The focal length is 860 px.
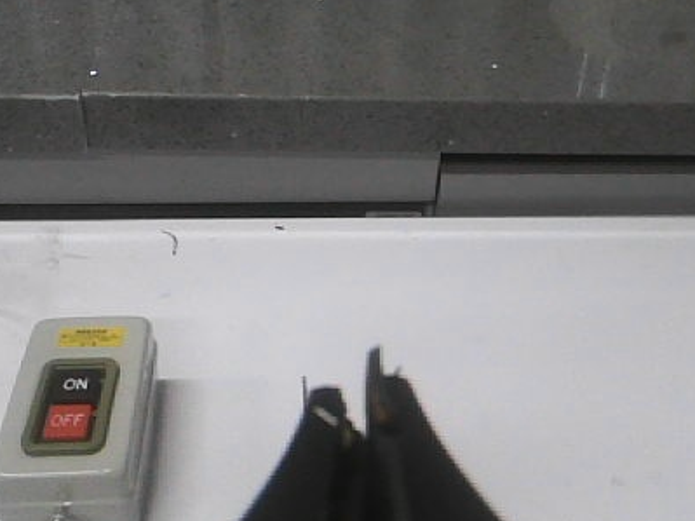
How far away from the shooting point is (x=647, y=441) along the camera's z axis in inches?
17.35

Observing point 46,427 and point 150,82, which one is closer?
point 46,427

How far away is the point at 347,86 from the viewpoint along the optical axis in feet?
1.749

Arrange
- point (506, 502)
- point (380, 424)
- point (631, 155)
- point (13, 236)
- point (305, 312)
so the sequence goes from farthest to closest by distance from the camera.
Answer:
point (631, 155) > point (13, 236) > point (305, 312) > point (506, 502) > point (380, 424)

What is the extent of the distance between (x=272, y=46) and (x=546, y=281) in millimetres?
239

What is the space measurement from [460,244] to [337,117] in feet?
0.394

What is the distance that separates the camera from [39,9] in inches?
23.79

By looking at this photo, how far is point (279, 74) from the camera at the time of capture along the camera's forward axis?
542 mm

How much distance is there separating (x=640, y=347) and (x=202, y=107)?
0.293m

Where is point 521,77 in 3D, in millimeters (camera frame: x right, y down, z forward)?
(114, -120, 556)

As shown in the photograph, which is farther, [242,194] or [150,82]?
[242,194]

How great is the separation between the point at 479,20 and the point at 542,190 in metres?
0.140

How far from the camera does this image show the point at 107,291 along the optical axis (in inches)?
20.16

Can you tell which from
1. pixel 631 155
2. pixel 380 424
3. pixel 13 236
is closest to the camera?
pixel 380 424

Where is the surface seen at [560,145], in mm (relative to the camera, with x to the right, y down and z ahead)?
(137, -74, 550)

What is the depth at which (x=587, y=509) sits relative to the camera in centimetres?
40.8

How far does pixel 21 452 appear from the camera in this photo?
1.162 feet

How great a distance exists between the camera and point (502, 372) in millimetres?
476

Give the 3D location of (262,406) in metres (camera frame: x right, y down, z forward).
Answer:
(-0.044, 0.075, 0.448)

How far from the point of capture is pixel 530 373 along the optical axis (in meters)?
0.476

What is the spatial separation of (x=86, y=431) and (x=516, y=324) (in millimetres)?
255

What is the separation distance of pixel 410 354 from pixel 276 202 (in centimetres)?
16.1
